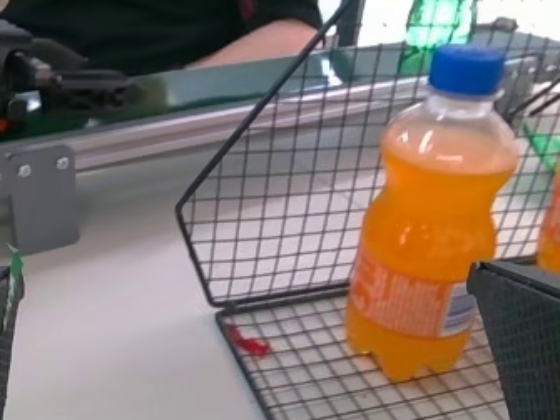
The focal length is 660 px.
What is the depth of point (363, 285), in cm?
33.5
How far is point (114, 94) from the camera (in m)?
0.436
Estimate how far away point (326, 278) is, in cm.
42.9
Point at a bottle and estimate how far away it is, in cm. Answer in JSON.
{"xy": [450, 153], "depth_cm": 28.6}
